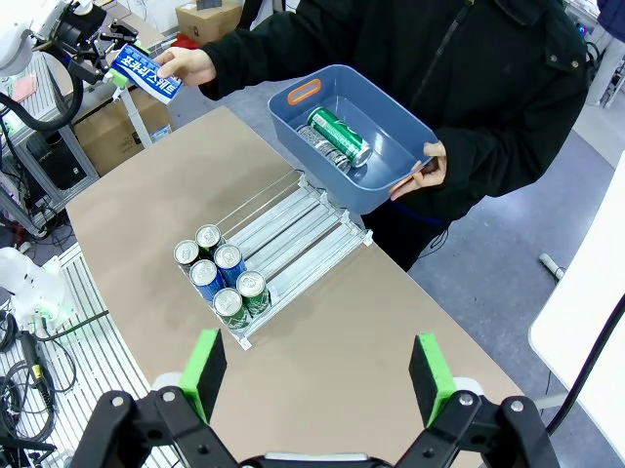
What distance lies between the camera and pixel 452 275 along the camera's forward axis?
1.773 m

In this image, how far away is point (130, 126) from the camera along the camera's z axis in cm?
181.7

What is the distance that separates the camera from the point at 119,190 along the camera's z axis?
89.4cm

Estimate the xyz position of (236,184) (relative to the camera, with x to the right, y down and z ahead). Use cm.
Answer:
(-19.6, -15.4, 89.9)

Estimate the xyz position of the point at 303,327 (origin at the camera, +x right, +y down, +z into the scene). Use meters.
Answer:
(-0.018, 0.175, 0.718)

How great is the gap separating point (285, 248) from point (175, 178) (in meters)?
0.386

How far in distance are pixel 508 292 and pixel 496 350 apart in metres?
0.347

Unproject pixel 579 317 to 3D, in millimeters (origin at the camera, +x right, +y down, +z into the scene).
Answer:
(708, 196, 720)

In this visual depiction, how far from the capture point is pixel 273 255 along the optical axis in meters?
0.794

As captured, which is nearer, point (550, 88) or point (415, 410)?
point (550, 88)

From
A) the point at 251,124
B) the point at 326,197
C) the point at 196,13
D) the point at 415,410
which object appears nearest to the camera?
the point at 415,410

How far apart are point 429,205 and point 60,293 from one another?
1.060 metres

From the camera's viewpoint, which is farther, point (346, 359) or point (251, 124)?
point (251, 124)

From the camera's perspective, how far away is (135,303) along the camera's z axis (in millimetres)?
737

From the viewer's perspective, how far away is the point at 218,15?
2.395 metres

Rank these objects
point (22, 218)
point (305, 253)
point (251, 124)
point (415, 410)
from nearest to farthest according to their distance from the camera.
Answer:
point (415, 410) → point (305, 253) → point (22, 218) → point (251, 124)

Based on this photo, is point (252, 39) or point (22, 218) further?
point (22, 218)

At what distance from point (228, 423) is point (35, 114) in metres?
1.731

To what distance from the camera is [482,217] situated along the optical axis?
1939 mm

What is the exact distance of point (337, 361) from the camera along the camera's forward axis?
0.684 m

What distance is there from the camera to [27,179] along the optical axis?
157.9cm

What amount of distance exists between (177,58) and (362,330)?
0.643 meters

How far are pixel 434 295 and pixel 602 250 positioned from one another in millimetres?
973
